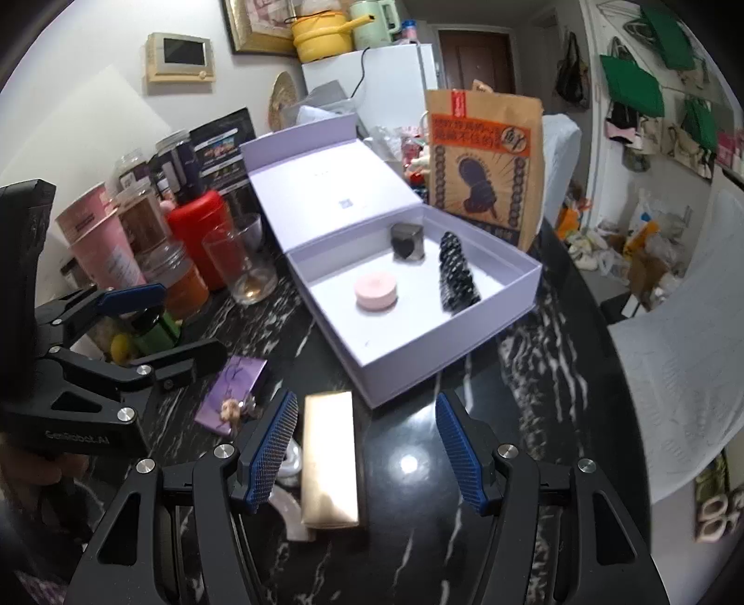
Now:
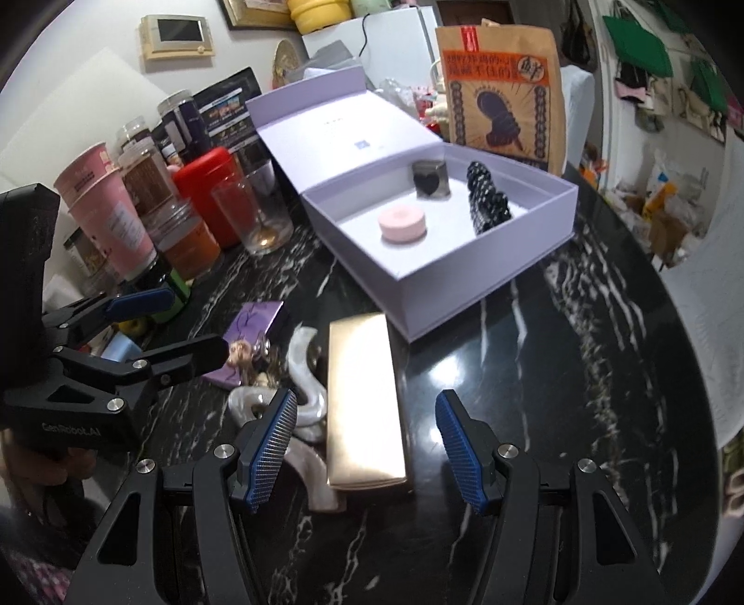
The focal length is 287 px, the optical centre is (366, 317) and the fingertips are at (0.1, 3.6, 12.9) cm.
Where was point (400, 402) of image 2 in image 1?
[360, 462]
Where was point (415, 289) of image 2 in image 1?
[378, 370]
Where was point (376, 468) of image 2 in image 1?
[339, 513]
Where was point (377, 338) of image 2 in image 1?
[343, 412]
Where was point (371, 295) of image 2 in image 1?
[343, 362]
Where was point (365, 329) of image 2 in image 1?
[334, 404]
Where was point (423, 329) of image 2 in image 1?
[384, 397]
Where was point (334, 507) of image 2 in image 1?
[306, 539]
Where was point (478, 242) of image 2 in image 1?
[438, 329]
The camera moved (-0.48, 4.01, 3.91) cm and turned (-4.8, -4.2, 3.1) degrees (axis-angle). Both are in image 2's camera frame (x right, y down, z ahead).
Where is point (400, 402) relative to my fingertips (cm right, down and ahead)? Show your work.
Same point in image 1: (360, 462)
Lens distortion: too large to triangulate
Depth ≈ 18.0 cm
Right of the camera ≈ 2.2 cm
Down from the camera ≈ 5.5 cm
From the fingertips = (right, down, depth) - fingertips = (2.2, 5.5, 18.0) - (0.1, 3.6, 12.9) = (2.1, 1.9, 5.1) cm
Between the fingers? no
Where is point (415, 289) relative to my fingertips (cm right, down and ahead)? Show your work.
Same point in image 1: (378, 370)
Lens distortion: small
With the camera's turn undone = (378, 370) rotated by (4.8, 4.2, -3.1) degrees = (401, 344)
Parallax in y = 344 - 289 = 55 px
Pixels from centre = 344 - 317 = 27 px
Depth = (focal length × move down - pixels from centre × move ahead) / parallax = (287 × 4.01 - 27 × 3.91) / 55 = (1150.87 - 105.57) / 55 = 1045.3 / 55 = 19.0 cm
Right of the camera = (x - centre x) × depth / focal length = (415 - 366) × 19.0 / 287 = 3.2 cm
Down from the camera = (y - centre y) × depth / focal length = (289 - 317) × 19.0 / 287 = -1.9 cm
From the fingertips = (right, down, depth) - fingertips = (3.2, -1.9, 19.0) - (0.1, 3.6, 12.9) = (3.1, -5.5, 6.1) cm
Between the fingers? no
